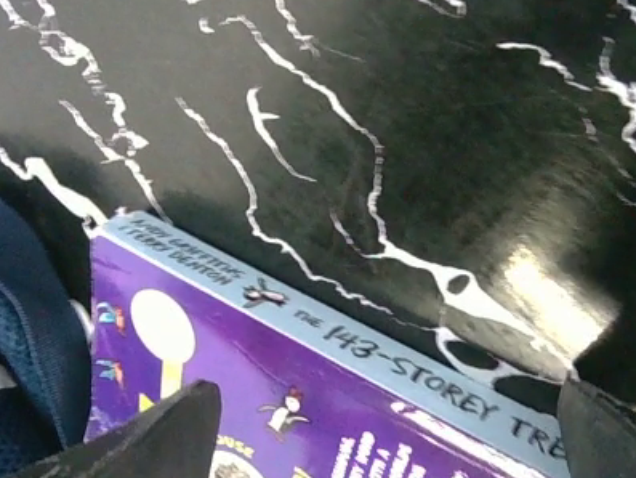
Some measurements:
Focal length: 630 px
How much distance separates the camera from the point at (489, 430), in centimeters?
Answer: It's about 13.9cm away.
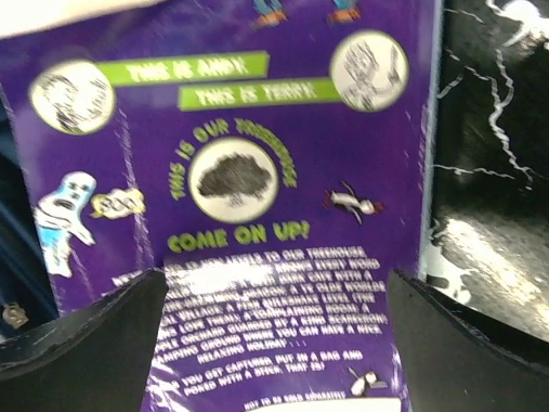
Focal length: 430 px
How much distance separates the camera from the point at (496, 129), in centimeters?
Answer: It's about 14.6cm away.
